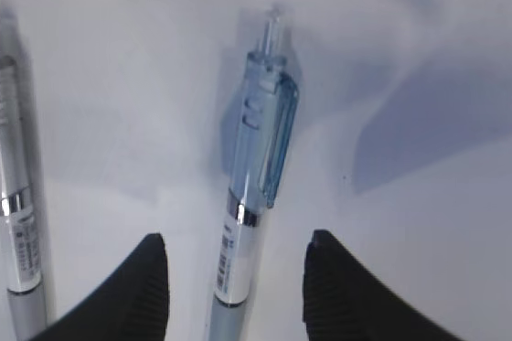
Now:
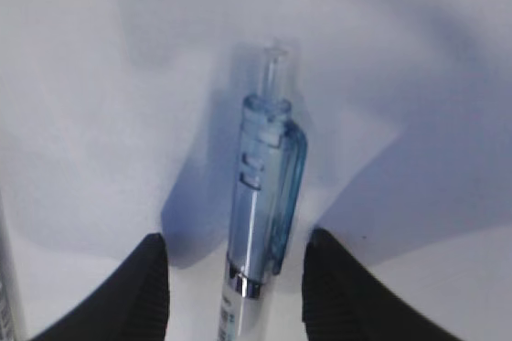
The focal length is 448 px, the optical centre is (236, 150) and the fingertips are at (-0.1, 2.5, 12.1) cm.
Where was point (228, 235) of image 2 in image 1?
[230, 169]
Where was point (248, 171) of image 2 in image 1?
[249, 113]
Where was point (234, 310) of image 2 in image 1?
[233, 236]
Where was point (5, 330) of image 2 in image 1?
[34, 259]
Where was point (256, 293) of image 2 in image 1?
[253, 222]
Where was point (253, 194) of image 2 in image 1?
[253, 133]
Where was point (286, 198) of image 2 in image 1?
[280, 138]
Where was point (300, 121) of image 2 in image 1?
[292, 73]
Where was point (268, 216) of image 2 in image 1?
[264, 152]
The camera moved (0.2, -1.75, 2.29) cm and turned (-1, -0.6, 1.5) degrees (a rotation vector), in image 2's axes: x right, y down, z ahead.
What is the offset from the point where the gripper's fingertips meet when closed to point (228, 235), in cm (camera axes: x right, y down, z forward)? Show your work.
Same point in image 1: (230, 169)
Lens distortion: small
With the camera's turn undone = (230, 169) rotated by (1, 0.6, -1.5) degrees = (235, 161)
Parallax in y = 161 - 235 = -74 px
Pixels from centre = 161 - 150 = 11 px
Depth = (focal length * move down - pixels from centre * move ahead) / parallax = (448 * (-1.75) - 11 * 2.29) / (-74) = (-784 - 25.19) / (-74) = -809.19 / (-74) = 10.9 cm
Right of the camera = (x - centre x) * depth / focal length = (228 - 236) * 10.9 / 448 = -0.2 cm
Down from the camera = (y - centre y) * depth / focal length = (235 - 150) * 10.9 / 448 = 2.1 cm
From the fingertips = (right, down, depth) - fingertips = (-0.2, 2.1, 10.9) - (-0.1, 2.5, 12.1) = (-0.1, -0.4, -1.2) cm
Would the fingertips close on that exact spot? yes
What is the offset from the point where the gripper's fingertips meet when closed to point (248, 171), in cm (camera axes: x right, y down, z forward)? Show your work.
Same point in image 1: (249, 113)
Lens distortion: small
With the camera's turn undone = (249, 113) rotated by (1, 0.6, -1.5) degrees = (253, 105)
Parallax in y = 105 - 171 = -66 px
Pixels from centre = 105 - 150 = -45 px
Depth = (focal length * move down - pixels from centre * move ahead) / parallax = (448 * (-1.75) - (-45) * 2.29) / (-66) = (-784 - (-103.05)) / (-66) = -680.95 / (-66) = 10.3 cm
Right of the camera = (x - centre x) * depth / focal length = (248 - 236) * 10.3 / 448 = 0.3 cm
Down from the camera = (y - centre y) * depth / focal length = (171 - 150) * 10.3 / 448 = 0.5 cm
From the fingertips = (right, down, depth) - fingertips = (0.3, 0.5, 10.3) - (-0.1, 2.5, 12.1) = (0.4, -2.0, -1.8) cm
Would the fingertips close on that exact spot? no
